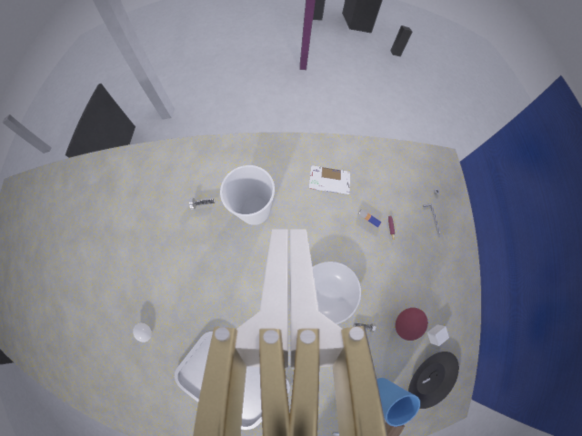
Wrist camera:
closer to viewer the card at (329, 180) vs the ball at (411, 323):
the ball
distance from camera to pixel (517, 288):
36 cm
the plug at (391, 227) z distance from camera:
44 cm
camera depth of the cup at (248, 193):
43 cm
